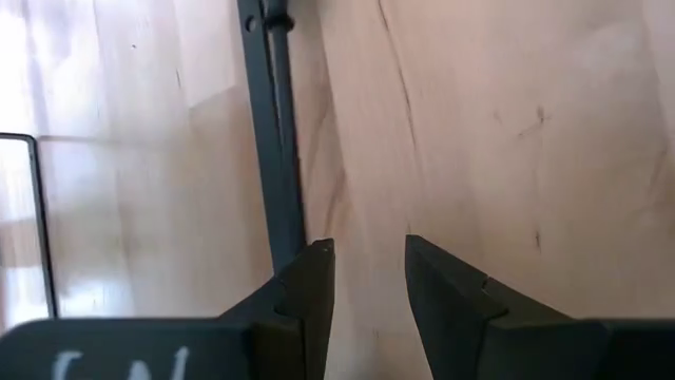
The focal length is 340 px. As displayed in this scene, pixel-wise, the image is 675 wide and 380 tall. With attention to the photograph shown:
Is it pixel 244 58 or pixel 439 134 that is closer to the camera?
pixel 439 134

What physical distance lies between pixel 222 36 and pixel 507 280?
165mm

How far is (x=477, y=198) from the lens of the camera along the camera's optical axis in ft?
0.358

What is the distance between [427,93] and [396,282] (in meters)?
0.068

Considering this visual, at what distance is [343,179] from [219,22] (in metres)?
0.106

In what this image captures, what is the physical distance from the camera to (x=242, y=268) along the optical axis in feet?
0.548

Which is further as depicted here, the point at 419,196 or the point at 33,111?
the point at 33,111

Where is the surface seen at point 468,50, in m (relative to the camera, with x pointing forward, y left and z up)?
(0.108, -0.041, 0.045)

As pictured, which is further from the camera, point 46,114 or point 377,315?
point 46,114

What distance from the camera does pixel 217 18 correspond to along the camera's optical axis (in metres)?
0.169

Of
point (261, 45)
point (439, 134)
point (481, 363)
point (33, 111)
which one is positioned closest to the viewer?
point (481, 363)

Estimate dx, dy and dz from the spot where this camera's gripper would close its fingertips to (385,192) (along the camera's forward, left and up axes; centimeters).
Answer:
(1.6, -0.6, 1.9)

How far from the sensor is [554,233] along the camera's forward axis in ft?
0.322

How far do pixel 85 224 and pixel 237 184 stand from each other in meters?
0.178

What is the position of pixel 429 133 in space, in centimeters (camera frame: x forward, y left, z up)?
(11.5, -3.0, 2.0)

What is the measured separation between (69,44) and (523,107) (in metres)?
0.322

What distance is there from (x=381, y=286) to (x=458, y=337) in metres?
0.061

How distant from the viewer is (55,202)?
0.957 feet

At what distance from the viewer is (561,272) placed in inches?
3.84

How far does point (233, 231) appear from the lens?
0.169 meters

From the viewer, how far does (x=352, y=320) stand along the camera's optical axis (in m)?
0.137

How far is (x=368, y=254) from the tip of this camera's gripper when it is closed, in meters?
0.022

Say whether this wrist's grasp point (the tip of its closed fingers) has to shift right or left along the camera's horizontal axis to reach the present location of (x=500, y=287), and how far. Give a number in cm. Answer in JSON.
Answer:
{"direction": "right", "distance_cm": 2.3}

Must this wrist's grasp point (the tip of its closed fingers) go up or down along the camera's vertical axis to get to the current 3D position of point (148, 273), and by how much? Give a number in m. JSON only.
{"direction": "down", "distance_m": 0.032}

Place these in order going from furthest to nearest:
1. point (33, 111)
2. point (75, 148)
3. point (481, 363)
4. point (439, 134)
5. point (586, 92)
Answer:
point (33, 111) → point (75, 148) → point (439, 134) → point (586, 92) → point (481, 363)

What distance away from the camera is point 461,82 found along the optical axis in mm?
110

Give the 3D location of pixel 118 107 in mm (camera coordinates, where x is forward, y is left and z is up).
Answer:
(225, 147, 57)
